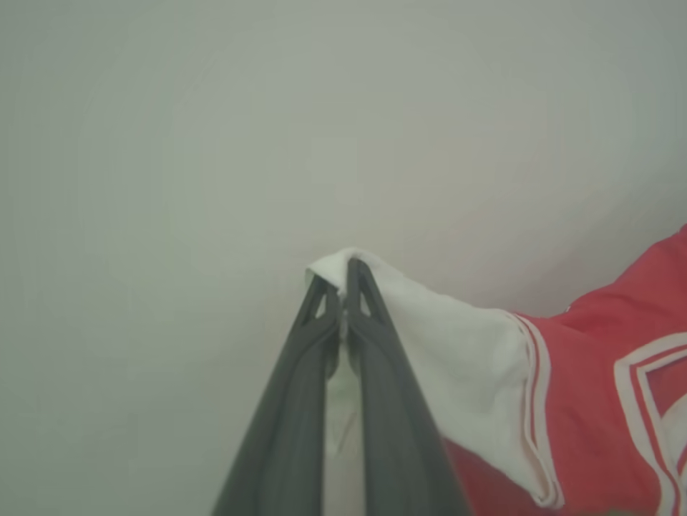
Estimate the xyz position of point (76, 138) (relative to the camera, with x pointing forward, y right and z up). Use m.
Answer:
(0.238, -0.183, 0.082)

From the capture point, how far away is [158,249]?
0.893 ft

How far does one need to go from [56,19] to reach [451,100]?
0.289m

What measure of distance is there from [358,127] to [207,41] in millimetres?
123

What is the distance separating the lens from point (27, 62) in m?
0.218

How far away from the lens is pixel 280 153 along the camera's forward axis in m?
0.272

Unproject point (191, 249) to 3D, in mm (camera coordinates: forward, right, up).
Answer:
(278, -119, 7)

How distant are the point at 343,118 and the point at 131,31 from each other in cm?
15.5

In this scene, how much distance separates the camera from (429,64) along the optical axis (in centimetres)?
27.6

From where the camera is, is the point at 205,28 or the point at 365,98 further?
the point at 365,98

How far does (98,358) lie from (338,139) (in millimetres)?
259

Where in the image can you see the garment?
[622, 336]

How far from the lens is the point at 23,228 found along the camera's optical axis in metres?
0.247

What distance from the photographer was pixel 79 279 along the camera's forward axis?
264 millimetres

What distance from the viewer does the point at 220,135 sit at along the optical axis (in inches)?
10.24

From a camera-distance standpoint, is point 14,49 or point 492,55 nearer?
point 14,49

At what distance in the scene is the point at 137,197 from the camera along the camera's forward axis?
0.259 m
